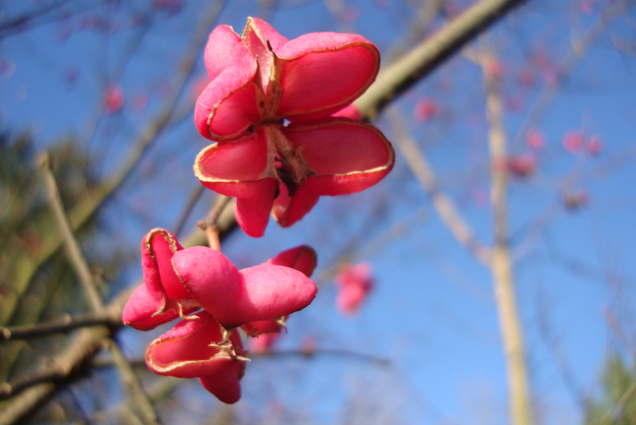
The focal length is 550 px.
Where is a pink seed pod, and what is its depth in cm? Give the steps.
Pixel: (287, 121)
Edge pixels: (283, 226), (289, 41)
Span in pixels = √((289 − 283)² + (226 − 41)²) = 185 px
Real span ≈ 1.4 cm
Depth = focal length × real span / span in pixels = 550 × 1.4 / 185 = 4.2 cm
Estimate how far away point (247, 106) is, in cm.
4.0
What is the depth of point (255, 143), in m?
0.042
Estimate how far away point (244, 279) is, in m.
0.037
